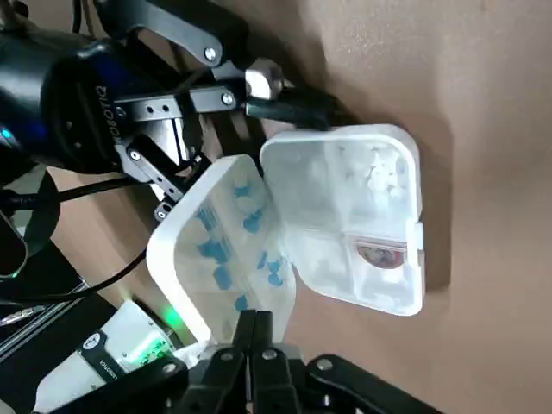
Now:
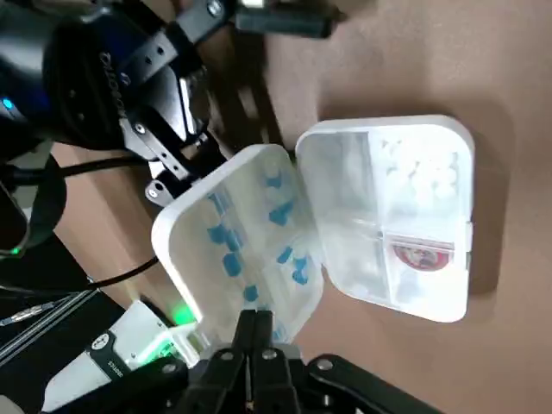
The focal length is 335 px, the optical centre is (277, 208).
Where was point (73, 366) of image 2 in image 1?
[64, 366]
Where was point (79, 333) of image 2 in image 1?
[71, 333]
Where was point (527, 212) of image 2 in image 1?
[470, 213]
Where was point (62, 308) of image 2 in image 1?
[54, 309]
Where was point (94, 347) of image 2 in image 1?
[85, 346]
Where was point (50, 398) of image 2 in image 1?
[41, 397]
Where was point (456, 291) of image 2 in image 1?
[412, 286]
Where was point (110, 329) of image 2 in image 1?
[102, 329]
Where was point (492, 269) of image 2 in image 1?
[445, 266]
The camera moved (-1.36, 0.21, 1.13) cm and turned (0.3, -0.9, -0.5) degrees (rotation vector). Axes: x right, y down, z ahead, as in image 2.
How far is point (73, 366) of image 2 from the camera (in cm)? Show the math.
Match in image 1: (64, 366)
Lens distortion: small
With the camera's turn undone = (64, 366) rotated by (-0.3, 0.9, 0.5) degrees = (69, 365)
Disparity in x = 69 - 73 = -4 px, too small to triangulate
Estimated depth ~ 66.2 cm
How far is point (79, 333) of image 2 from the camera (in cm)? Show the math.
Match in image 1: (71, 333)
Lens distortion: small
With the camera's turn undone = (71, 333) rotated by (-0.3, 0.9, 0.5) degrees = (77, 332)
Disparity in x = 77 - 79 = -2 px, too small to triangulate
Estimated depth ~ 116.9 cm
